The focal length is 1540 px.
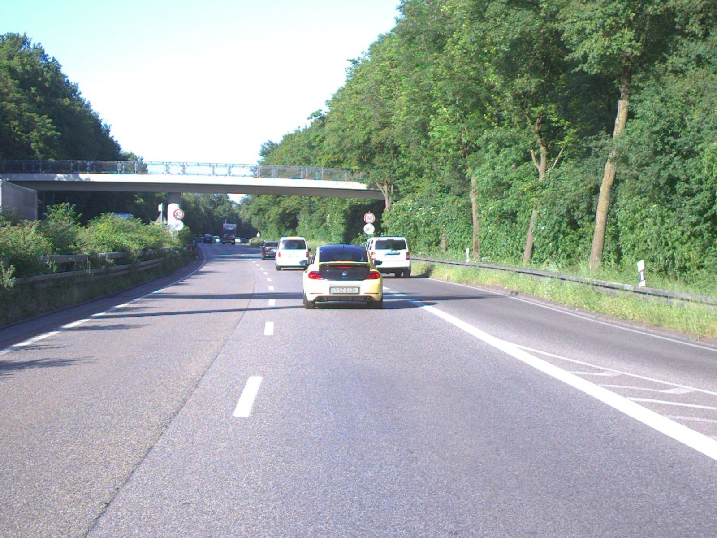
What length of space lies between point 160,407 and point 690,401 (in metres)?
5.29

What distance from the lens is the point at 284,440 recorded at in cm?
1174

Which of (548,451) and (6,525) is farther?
(548,451)

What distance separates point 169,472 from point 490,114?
192ft

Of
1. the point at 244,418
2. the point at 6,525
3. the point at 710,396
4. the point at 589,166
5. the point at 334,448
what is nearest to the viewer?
the point at 6,525

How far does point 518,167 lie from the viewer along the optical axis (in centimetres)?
6238

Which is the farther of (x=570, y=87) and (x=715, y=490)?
(x=570, y=87)

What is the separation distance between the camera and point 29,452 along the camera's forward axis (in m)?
11.1

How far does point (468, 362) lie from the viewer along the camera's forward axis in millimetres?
19574

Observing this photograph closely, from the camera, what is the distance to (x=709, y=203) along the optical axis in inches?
1416

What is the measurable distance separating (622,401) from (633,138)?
2761 centimetres

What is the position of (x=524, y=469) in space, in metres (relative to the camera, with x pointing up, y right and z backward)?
(-1.34, 1.12, -10.38)

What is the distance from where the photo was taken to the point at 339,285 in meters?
33.7

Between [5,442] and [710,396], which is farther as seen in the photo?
[710,396]

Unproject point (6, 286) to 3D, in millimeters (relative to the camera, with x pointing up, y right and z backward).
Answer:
(-324, -6481, -28349)

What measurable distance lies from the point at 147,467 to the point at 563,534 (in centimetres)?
339

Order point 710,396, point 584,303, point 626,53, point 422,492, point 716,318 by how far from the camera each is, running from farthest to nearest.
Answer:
point 626,53 > point 584,303 > point 716,318 > point 710,396 > point 422,492

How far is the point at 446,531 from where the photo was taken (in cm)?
806

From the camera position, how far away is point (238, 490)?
9432 millimetres

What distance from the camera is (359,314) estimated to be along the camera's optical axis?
31389 mm

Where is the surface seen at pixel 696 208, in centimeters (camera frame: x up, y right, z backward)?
(146, 818, -3707)

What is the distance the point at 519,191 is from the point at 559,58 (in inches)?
283

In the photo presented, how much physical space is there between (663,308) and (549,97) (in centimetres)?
3093
